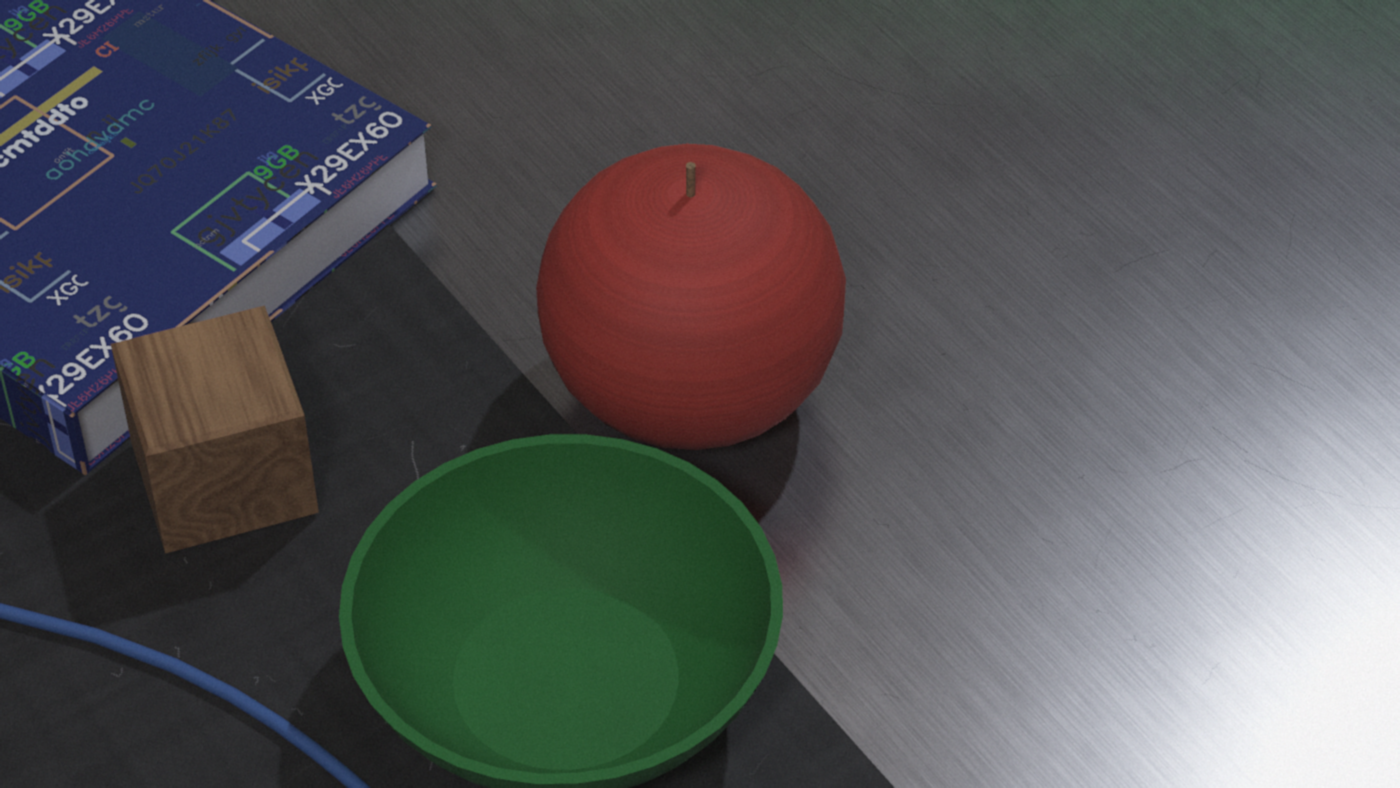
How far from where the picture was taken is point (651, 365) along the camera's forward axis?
0.786 metres

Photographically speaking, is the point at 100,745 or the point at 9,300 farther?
the point at 9,300

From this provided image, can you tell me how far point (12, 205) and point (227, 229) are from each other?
63mm

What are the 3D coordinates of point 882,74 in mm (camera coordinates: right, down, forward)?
(56, -98, 938)

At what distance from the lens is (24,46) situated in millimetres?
908

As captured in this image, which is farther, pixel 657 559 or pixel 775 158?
pixel 775 158

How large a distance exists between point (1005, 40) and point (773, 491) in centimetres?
19.9

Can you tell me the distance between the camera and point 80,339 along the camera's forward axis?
2.717 feet

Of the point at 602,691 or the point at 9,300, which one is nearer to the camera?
the point at 602,691

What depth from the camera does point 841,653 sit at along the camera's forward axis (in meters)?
0.789

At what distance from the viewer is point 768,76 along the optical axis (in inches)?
36.91

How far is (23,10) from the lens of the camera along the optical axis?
919mm

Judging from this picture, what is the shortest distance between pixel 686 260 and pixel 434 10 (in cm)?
21.2

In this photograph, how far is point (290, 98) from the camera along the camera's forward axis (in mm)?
893

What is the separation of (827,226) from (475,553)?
128mm

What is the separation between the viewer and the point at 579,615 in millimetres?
790

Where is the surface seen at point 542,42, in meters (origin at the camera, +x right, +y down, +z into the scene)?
(-0.049, -0.109, 0.948)

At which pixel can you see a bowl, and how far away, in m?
(561, 612), 0.791 m
